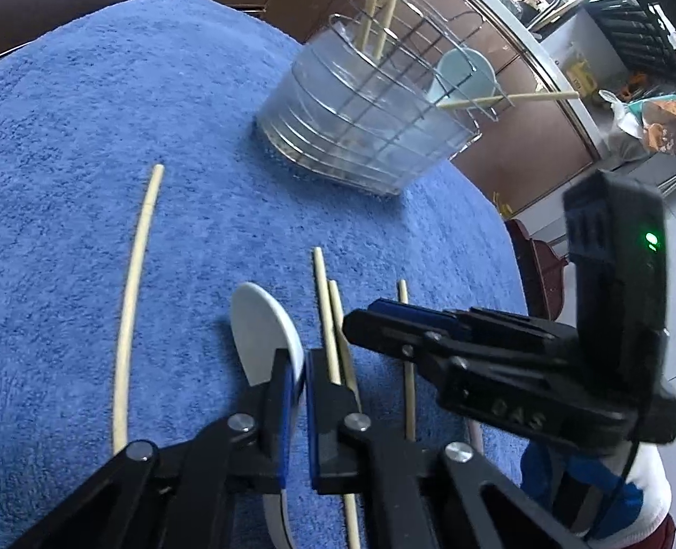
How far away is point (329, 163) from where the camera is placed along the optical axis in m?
0.23

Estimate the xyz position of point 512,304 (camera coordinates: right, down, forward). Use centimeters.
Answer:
(22.8, 3.9, 38.4)

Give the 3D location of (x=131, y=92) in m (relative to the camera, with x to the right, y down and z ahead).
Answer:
(-0.141, -0.130, 0.171)

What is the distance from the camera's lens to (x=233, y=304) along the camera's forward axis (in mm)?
142

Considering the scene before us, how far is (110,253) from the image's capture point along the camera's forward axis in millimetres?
132

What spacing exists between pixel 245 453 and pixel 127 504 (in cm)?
3.3

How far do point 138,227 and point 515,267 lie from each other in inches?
18.82

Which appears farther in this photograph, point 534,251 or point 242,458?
point 534,251

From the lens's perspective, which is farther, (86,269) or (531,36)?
(531,36)

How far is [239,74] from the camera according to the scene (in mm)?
252

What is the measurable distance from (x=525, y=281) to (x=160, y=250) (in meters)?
0.97

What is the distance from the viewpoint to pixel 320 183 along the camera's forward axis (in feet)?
0.83

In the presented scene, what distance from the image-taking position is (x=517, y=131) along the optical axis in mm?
922

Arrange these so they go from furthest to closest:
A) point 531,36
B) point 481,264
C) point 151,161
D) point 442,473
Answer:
point 531,36 → point 481,264 → point 151,161 → point 442,473

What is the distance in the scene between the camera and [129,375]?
0.383 feet

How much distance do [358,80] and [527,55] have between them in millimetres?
1012

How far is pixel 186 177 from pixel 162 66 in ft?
0.41

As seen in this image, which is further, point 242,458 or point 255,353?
point 255,353

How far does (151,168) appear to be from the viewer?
6.43 inches

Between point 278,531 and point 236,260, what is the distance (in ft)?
0.47

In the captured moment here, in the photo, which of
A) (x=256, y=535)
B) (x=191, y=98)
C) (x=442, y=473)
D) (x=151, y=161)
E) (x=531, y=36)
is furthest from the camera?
(x=531, y=36)

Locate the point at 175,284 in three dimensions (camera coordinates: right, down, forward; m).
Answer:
(-0.080, 0.005, 0.149)

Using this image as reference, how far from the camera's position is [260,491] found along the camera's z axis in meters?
0.07
